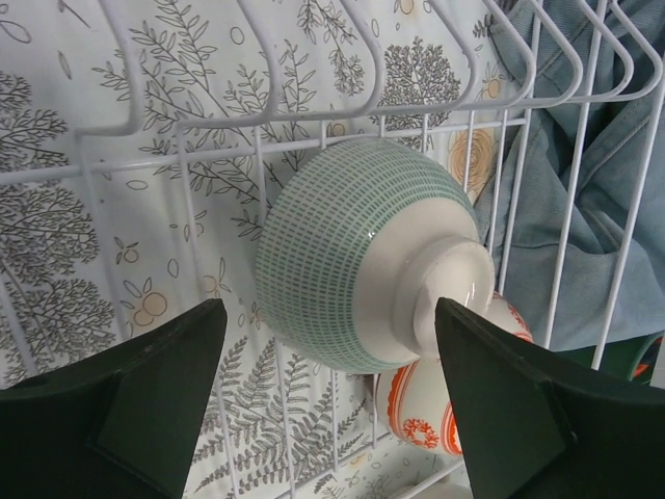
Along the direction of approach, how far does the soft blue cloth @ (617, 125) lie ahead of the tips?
The soft blue cloth @ (617, 125): 12 cm.
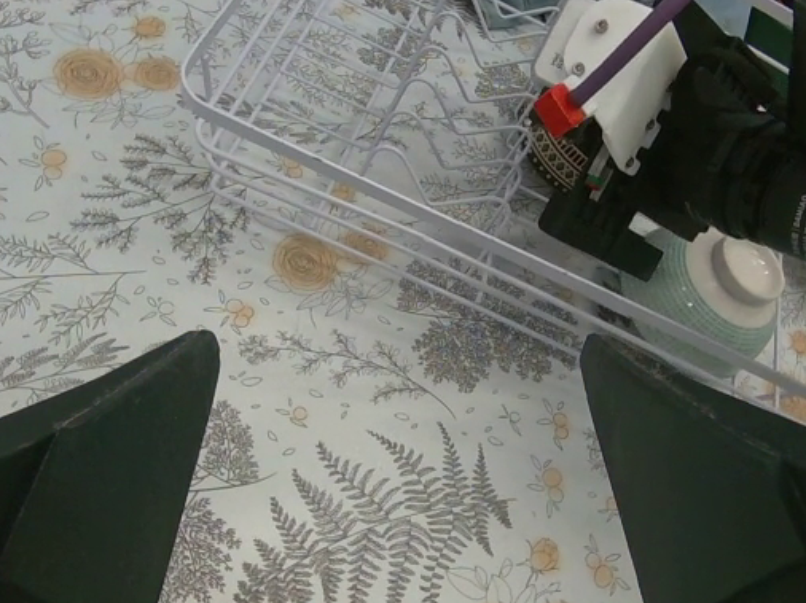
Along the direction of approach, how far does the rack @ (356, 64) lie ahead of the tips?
The rack @ (356, 64): 33 cm.
